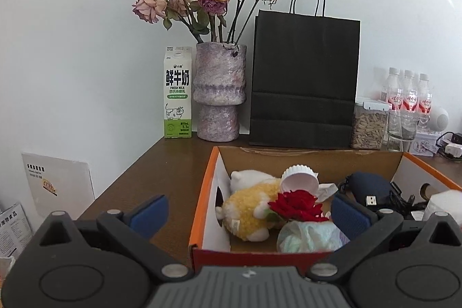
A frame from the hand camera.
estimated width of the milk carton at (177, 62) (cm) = 7.0
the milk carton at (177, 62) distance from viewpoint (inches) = 23.2
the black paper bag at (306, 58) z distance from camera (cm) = 56.9
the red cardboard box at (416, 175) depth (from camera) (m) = 0.345
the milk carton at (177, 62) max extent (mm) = 231
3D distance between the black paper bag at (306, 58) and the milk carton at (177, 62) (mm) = 309
